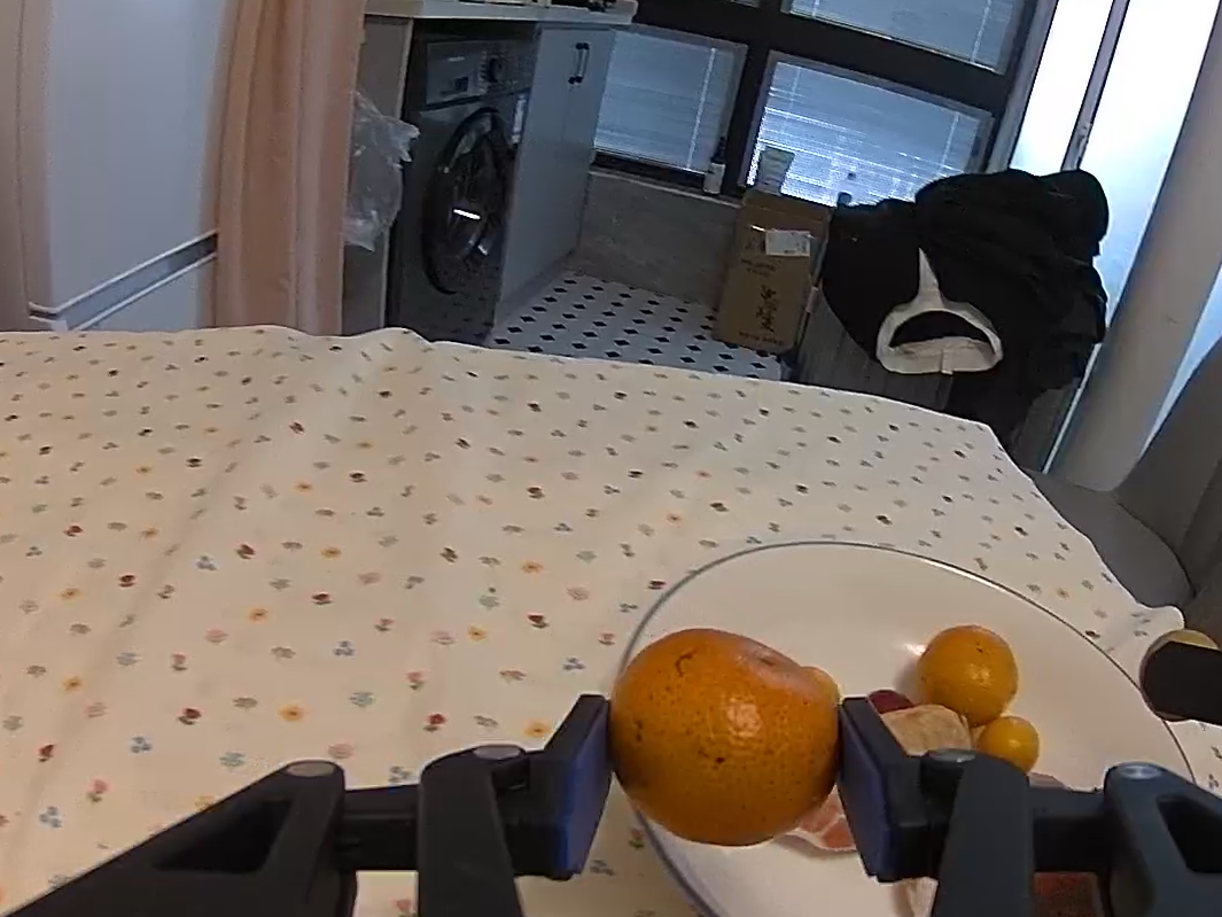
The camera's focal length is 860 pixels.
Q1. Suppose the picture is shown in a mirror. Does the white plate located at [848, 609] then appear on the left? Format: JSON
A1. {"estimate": "yes"}

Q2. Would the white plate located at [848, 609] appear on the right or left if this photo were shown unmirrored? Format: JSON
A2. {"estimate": "right"}

